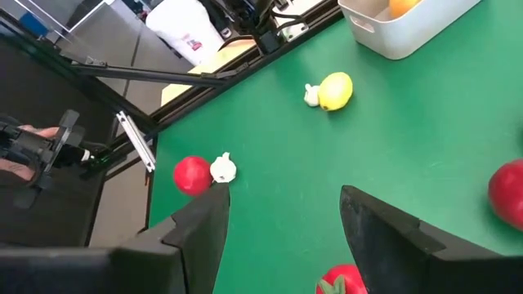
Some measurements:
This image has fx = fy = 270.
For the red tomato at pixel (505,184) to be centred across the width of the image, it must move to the left.
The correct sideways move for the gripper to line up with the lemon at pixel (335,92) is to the right.
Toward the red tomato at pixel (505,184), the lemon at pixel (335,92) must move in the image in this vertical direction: down.
